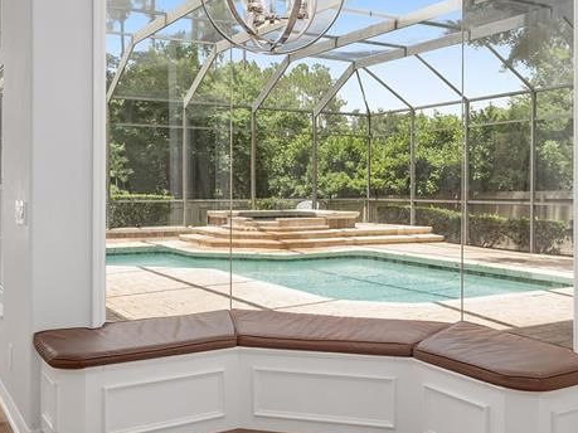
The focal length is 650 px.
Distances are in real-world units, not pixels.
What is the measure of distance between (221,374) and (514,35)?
219cm

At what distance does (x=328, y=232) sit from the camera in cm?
378

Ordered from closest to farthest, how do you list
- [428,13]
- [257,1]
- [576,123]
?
[257,1] < [576,123] < [428,13]

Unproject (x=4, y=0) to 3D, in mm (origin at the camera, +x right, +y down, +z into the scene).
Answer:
(-1690, -1284, 3773)

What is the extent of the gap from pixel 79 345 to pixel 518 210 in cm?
218

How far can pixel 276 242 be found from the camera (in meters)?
3.77

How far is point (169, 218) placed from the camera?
3.62 meters

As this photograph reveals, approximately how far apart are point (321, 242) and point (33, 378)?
1.68 meters

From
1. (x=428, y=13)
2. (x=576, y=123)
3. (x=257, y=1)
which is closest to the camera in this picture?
(x=257, y=1)

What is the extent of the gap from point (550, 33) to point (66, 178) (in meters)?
2.44

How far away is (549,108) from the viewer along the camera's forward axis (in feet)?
9.99

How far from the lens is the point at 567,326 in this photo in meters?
3.02

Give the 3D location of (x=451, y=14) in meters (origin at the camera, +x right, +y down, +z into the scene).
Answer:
(0.85, -1.07, 3.43)

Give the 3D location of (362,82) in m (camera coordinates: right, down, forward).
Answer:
(0.41, -0.75, 3.64)

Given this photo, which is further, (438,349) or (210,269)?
(210,269)

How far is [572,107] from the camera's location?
2923 millimetres

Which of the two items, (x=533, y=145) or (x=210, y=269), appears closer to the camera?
(x=533, y=145)

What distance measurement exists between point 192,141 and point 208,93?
29 centimetres

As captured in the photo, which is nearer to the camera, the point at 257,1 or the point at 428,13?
the point at 257,1

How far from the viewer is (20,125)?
3351 millimetres

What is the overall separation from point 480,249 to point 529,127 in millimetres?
670

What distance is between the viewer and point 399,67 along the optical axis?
11.7 feet

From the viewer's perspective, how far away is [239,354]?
3264 millimetres
